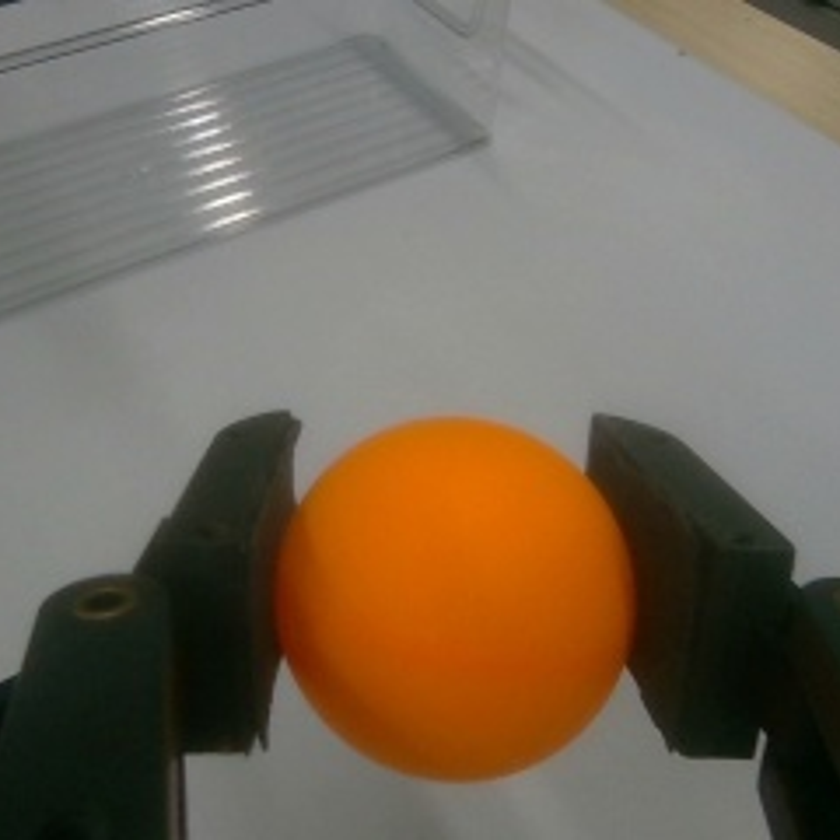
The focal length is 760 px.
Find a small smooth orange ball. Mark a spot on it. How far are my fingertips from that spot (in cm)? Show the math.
Where the fingertips would meet: pixel (429, 464), depth ≈ 11.2 cm
Small smooth orange ball: pixel (456, 607), depth ≈ 7.3 cm
Ahead = object depth − fingertip depth = 7.3 − 11.2 = -3.9 cm
Right of the fingertips ≈ -0.1 cm
Down from the fingertips ≈ 1.1 cm
Straight-line distance = √(ahead² + right² + down²) = √((-3.9)² + (-0.1)² + 1.1²) = 4.1 cm
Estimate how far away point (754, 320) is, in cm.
22.8
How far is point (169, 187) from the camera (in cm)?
26.7
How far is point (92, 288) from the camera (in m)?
0.239
